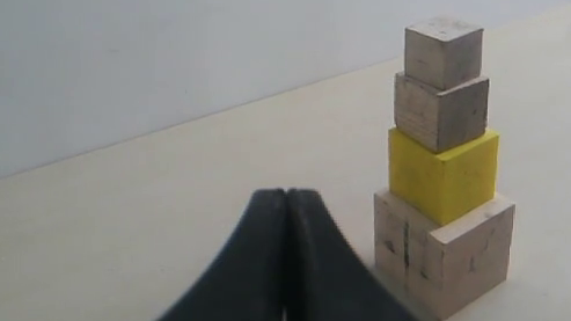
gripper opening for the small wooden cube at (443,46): 5.3 centimeters
